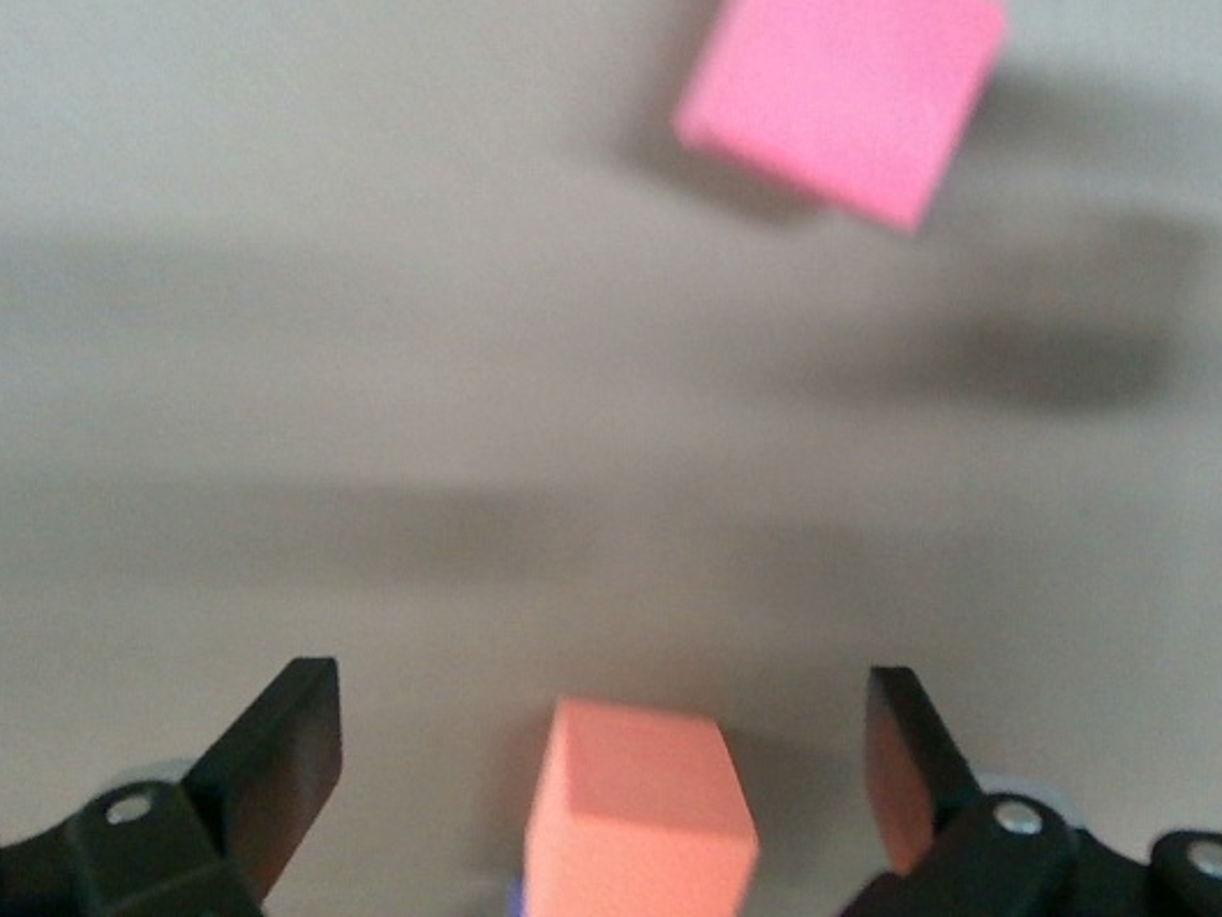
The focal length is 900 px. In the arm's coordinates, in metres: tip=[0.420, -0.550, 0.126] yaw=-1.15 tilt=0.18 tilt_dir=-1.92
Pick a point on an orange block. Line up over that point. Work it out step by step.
Orange block: pixel (636, 816)
Where the gripper would land: (574, 476)
Gap right in the image ≈ 0.011 m
Gap up in the image ≈ -0.081 m
Image right, in the arm's axes = (cos(yaw), sin(yaw)) = (cos(-1.15), sin(-1.15)) = (0.408, -0.913)
Image up, in the arm's axes = (-sin(yaw), cos(yaw)) = (0.913, 0.408)
Move = gap right × image right + gap up × image up = 0.011 × (0.408, -0.913) + (-0.081) × (0.913, 0.408) = (-0.069, -0.043) m
Target = tip + move = (0.420, -0.550) + (-0.069, -0.043) = (0.351, -0.593) m
Distance to move = √((-0.069)² + (-0.043)²) = 0.081 m
Lined up already (within 0.02 m)? 0.081 ≥ 0.02, so no
